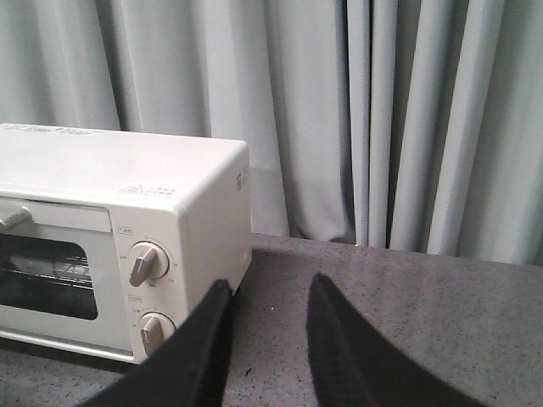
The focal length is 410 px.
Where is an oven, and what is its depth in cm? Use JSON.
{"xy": [128, 220], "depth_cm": 35.3}
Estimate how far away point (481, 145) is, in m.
0.629
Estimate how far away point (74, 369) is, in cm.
43.7
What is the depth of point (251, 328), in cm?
49.9
